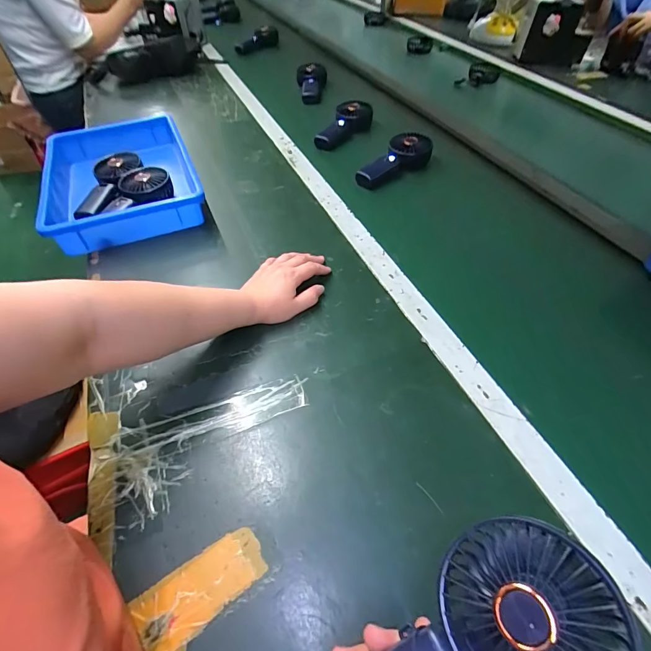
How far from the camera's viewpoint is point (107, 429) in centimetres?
40.5

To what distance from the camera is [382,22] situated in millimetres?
1664

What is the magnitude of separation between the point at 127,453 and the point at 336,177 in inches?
29.56

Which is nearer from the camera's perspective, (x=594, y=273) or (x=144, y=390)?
(x=144, y=390)

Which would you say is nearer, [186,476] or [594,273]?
[186,476]

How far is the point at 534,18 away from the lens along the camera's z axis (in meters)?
1.150

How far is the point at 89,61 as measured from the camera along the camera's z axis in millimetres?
1338

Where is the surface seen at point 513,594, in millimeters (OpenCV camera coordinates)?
(94, 134, 187)

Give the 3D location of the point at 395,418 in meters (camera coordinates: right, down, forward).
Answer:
(0.076, 0.101, 0.408)

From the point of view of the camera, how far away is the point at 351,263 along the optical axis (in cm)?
58.4

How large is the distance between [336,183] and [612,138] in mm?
936

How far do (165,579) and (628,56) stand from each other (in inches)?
64.15

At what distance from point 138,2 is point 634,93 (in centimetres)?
176.9

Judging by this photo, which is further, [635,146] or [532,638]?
[635,146]

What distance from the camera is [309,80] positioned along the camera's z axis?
1064 mm

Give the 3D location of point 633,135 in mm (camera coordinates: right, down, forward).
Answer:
(937, -577, 1139)

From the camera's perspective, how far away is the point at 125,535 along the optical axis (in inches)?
13.27

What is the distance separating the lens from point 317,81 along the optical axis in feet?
3.406

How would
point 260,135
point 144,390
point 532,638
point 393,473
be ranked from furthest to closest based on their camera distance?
point 260,135, point 144,390, point 393,473, point 532,638

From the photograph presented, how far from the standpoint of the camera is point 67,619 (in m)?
0.185

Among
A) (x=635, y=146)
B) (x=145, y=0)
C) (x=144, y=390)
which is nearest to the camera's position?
(x=144, y=390)

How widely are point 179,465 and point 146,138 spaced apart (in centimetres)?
78.3

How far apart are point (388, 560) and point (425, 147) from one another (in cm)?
72.8
